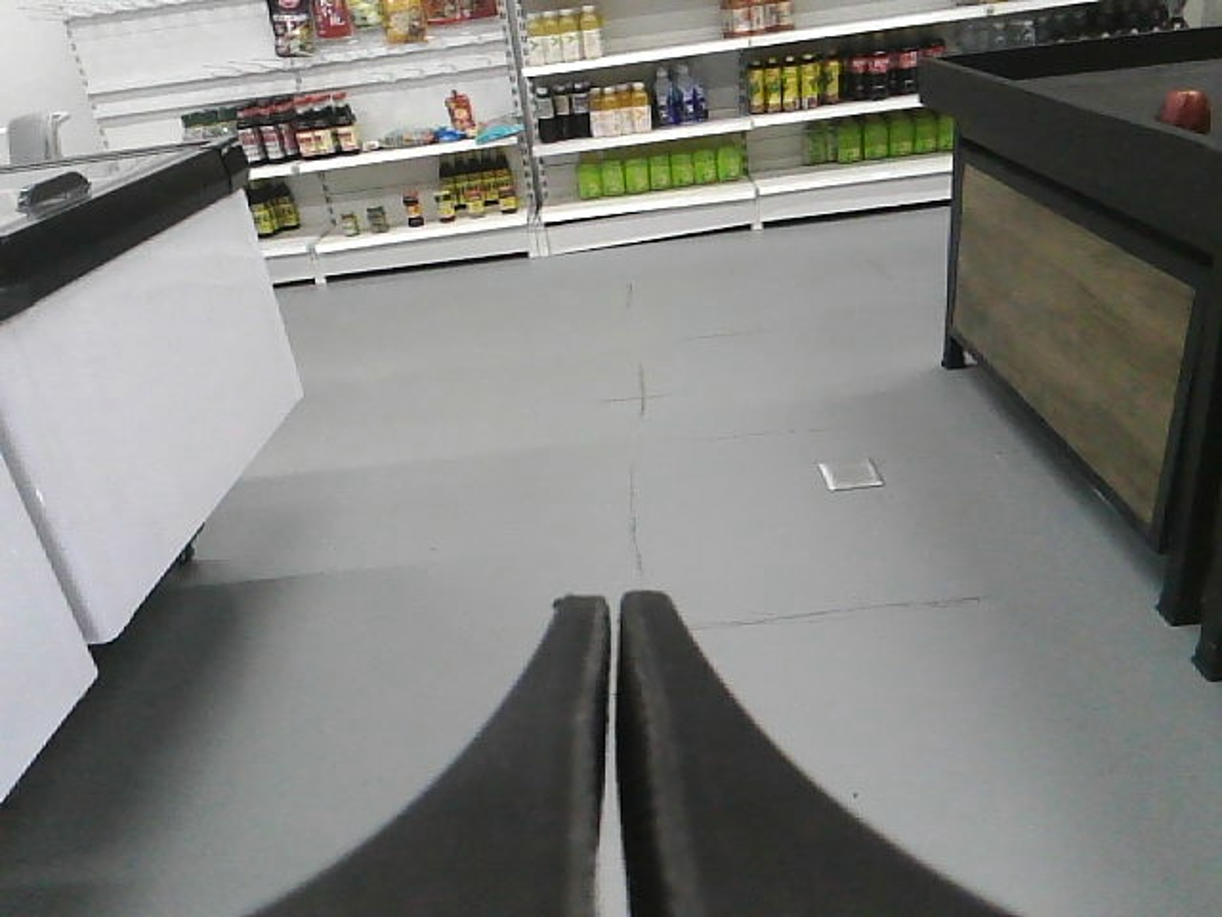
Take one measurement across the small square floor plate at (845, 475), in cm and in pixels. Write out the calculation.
Actual span ≈ 11.7 cm
Edge pixels: (824, 477), (879, 472)
Span in pixels = √((879 - 824)² + (477 - 472)²) = 55 px
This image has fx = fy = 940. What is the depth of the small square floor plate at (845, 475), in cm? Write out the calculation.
Distance from the camera = focal length × actual span / span in pixels = 940 × 11.7 / 55 = 200.0 cm
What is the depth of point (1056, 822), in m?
1.189
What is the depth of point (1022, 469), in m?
1.954
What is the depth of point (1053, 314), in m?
1.784
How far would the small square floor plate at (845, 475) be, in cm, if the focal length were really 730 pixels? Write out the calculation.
Distance from the camera = focal length × actual span / span in pixels = 730 × 11.7 / 55 = 155.3 cm
